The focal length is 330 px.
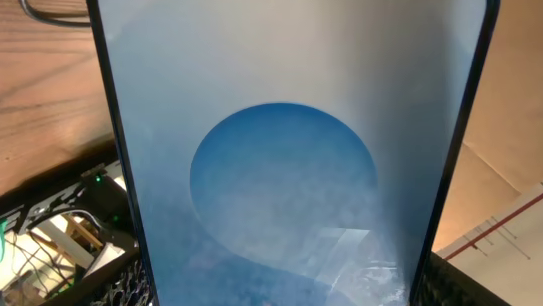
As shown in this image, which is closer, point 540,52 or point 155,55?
point 155,55

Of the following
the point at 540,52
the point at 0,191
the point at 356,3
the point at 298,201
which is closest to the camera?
the point at 356,3

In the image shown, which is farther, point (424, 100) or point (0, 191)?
point (0, 191)

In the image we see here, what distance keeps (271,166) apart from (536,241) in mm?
3361

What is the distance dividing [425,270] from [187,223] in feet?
0.206

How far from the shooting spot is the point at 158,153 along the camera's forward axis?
0.078m

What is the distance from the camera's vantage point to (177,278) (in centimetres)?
9.3

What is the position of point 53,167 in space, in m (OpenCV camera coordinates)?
(-0.287, 0.019, 0.437)

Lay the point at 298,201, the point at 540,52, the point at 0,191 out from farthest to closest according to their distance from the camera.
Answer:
the point at 540,52 → the point at 0,191 → the point at 298,201

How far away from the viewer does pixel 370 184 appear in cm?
7.8

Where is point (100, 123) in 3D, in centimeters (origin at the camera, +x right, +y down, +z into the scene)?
(-23.5, -4.1, 45.6)

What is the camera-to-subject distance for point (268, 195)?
82 mm

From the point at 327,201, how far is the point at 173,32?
5.2 centimetres

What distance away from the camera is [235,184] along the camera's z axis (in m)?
0.080

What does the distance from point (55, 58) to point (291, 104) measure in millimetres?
305

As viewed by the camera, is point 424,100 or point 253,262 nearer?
point 424,100

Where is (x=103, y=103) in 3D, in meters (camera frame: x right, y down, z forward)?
(-0.214, -0.063, 0.422)

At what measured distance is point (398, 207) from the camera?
8.0 cm

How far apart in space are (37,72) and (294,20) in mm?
308

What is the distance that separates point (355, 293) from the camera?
9.2cm

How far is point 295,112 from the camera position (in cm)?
7.2

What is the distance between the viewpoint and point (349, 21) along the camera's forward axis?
0.207ft

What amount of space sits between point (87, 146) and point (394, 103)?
49.7 cm
